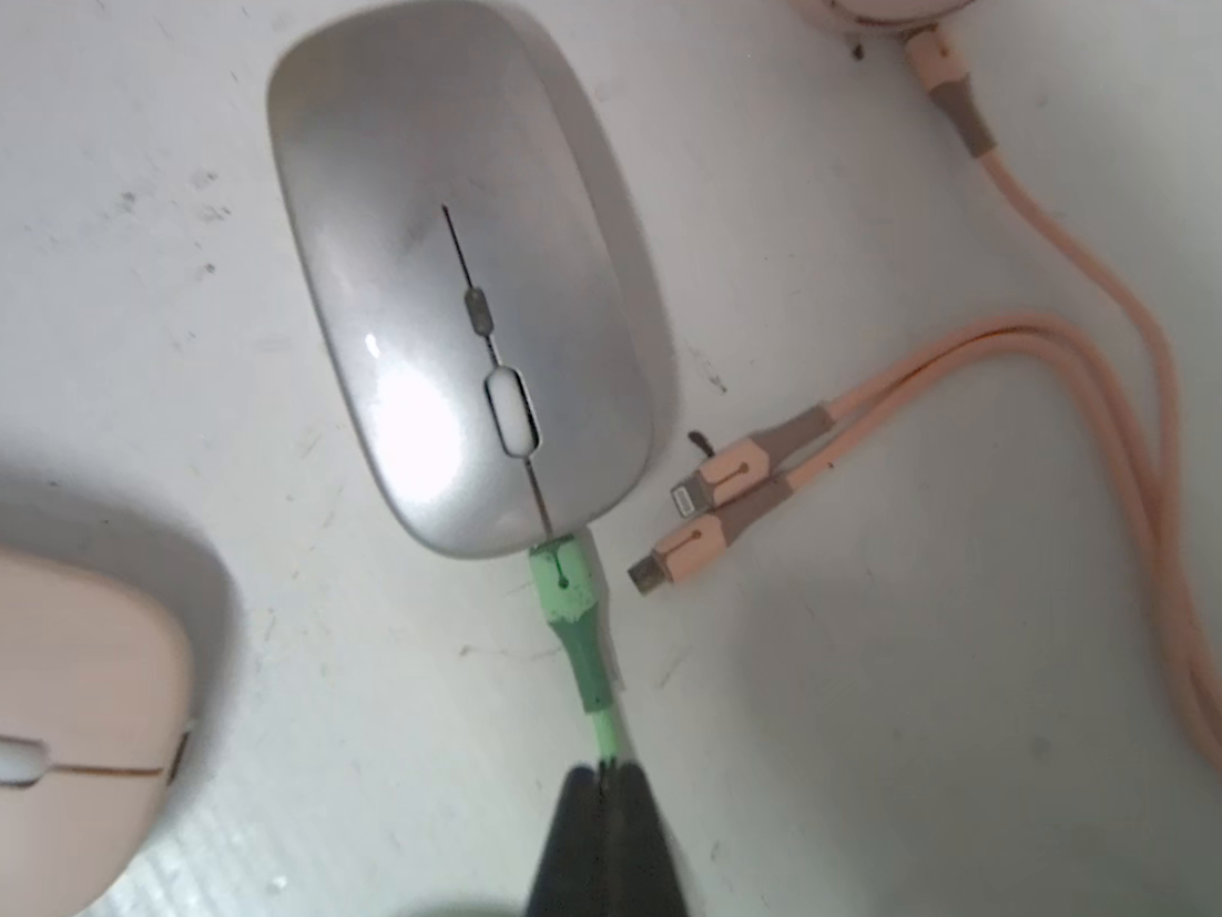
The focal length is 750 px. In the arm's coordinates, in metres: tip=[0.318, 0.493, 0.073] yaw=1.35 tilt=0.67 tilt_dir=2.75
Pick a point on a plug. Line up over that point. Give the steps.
Plug: pixel (566, 588)
Spot straight below the gripper: (568, 705)
Offset right in the picture ~ -0.002 m
Offset up in the picture ~ 0.022 m
Picture right, in the arm's axes = (cos(yaw), sin(yaw)) = (cos(1.35), sin(1.35)) = (0.219, 0.976)
Picture up, in the arm's axes = (-sin(yaw), cos(yaw)) = (-0.976, 0.219)
Move = offset right * picture right + offset up * picture up = -0.002 * (0.219, 0.976) + 0.022 * (-0.976, 0.219) = (-0.022, 0.003) m
Goal = tip + move = (0.318, 0.493) + (-0.022, 0.003) = (0.296, 0.496) m
Distance to move = sqrt((-0.022)**2 + 0.003**2) = 0.022 m
Already lined up (within 0.02 m)? 0.022 >= 0.02, so no
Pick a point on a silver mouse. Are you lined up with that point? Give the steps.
Silver mouse: pixel (468, 275)
Spot straight below the gripper: (568, 705)
Offset right in the picture ~ -0.023 m
Offset up in the picture ~ 0.077 m
Picture right, in the arm's axes = (cos(yaw), sin(yaw)) = (cos(1.35), sin(1.35)) = (0.219, 0.976)
Picture up, in the arm's axes = (-sin(yaw), cos(yaw)) = (-0.976, 0.219)
Move = offset right * picture right + offset up * picture up = -0.023 * (0.219, 0.976) + 0.077 * (-0.976, 0.219) = (-0.080, -0.006) m
Goal = tip + move = (0.318, 0.493) + (-0.080, -0.006) = (0.238, 0.487) m
Distance to move = sqrt((-0.080)**2 + (-0.006)**2) = 0.080 m
Lined up (within 0.02 m)? 0.080 >= 0.02, so no
